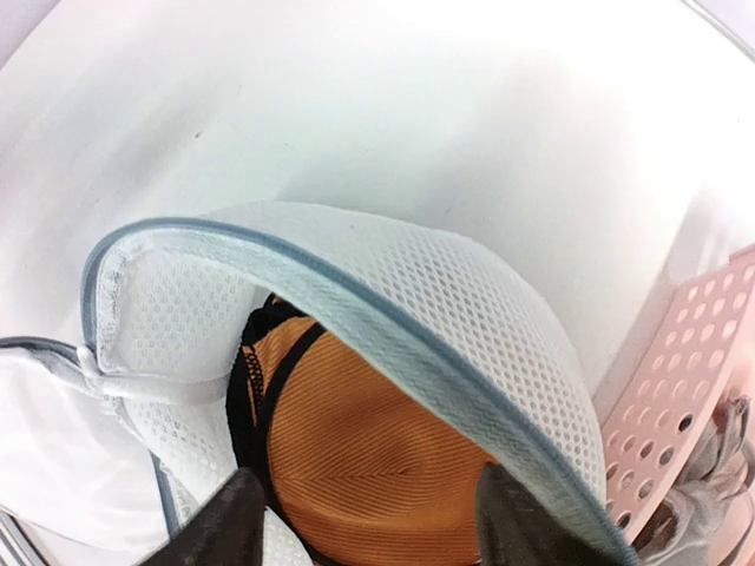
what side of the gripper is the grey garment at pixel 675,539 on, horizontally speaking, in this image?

right

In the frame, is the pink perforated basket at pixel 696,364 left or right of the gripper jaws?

right

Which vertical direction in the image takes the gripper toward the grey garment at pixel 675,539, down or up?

down

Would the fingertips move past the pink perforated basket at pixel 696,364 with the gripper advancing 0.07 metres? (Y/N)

Y

